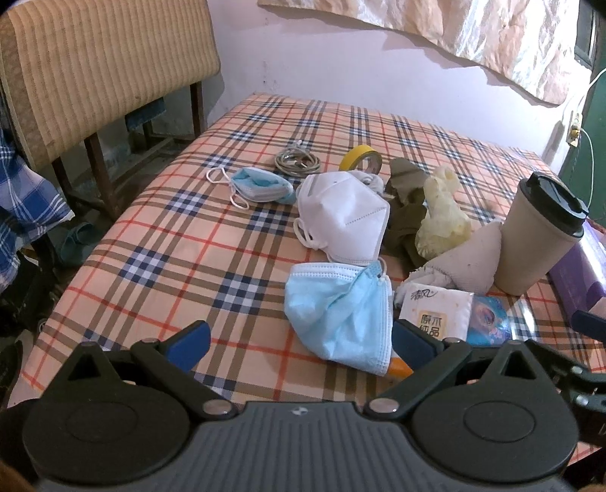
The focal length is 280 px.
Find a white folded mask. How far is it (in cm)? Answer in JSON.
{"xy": [343, 220], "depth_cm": 25.4}
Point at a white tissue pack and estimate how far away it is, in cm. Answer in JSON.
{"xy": [436, 312], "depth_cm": 18.7}
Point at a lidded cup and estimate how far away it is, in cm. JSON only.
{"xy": [538, 235], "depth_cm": 19.3}
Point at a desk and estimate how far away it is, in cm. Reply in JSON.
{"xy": [159, 242], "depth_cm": 26.2}
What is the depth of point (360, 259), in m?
0.24
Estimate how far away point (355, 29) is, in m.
0.78
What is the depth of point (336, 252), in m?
0.25
